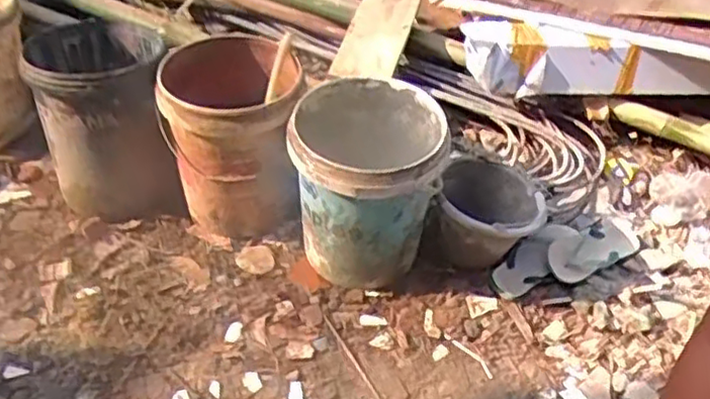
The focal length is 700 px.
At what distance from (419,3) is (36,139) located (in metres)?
1.16

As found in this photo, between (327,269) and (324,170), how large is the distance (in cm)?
28.6

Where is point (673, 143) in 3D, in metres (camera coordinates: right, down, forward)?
(0.866, -0.151, 1.911)

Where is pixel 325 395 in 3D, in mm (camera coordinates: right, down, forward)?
(-56, 368, 1307)

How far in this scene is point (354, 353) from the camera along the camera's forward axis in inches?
54.42

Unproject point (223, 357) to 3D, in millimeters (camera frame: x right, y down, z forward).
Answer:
(-255, 305, 1343)

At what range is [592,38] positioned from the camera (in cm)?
188.6

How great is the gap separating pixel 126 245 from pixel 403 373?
662 mm

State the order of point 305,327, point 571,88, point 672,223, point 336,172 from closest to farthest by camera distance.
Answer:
point 336,172, point 305,327, point 672,223, point 571,88

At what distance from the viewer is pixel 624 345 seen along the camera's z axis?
4.670 feet

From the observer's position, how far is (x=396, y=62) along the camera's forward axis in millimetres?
2060

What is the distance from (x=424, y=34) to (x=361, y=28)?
0.856 feet

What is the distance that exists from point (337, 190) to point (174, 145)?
1.251 feet

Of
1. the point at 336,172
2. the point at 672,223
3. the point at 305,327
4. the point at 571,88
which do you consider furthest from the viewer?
the point at 571,88

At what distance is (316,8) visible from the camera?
2.22m

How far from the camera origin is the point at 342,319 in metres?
1.44

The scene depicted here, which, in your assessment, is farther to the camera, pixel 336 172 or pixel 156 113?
pixel 156 113

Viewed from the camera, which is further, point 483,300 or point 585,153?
point 585,153

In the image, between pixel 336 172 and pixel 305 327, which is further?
pixel 305 327

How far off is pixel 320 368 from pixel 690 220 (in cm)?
100.4

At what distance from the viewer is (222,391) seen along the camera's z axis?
1.29 meters

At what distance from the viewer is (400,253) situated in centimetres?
146.2

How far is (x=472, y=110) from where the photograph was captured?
1.91 metres
